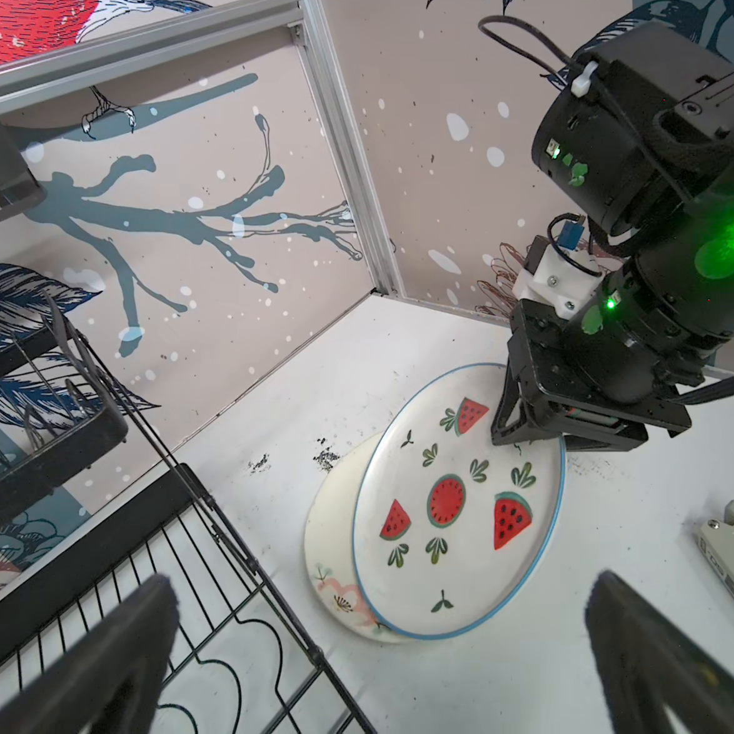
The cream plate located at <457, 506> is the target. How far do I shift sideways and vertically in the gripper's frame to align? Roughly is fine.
61 mm right, 145 mm down

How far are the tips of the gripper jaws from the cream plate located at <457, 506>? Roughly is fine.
228 mm

